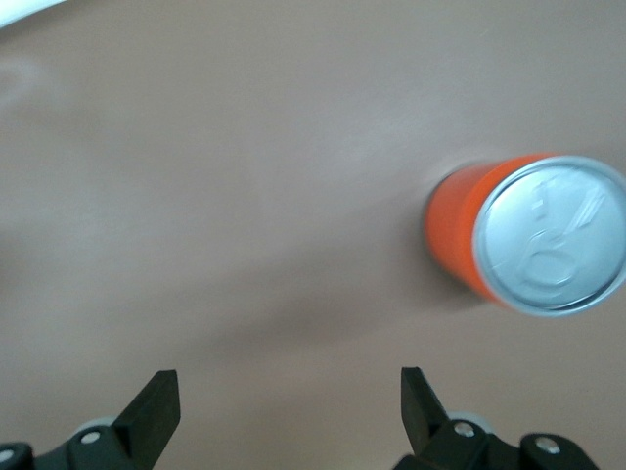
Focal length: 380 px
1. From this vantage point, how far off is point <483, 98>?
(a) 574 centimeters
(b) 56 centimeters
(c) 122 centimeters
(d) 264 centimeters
b
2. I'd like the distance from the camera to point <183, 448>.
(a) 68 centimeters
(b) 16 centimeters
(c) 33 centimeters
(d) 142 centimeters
a
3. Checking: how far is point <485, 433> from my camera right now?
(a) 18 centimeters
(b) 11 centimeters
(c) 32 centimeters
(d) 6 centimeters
b
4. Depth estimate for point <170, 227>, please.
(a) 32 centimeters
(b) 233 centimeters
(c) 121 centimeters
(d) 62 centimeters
d
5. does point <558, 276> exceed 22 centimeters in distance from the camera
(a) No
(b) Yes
b
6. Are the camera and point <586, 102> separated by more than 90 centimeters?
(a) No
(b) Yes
a
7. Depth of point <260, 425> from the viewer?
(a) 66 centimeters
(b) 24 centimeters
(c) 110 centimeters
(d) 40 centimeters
a
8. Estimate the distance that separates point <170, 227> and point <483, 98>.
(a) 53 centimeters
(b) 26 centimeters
a
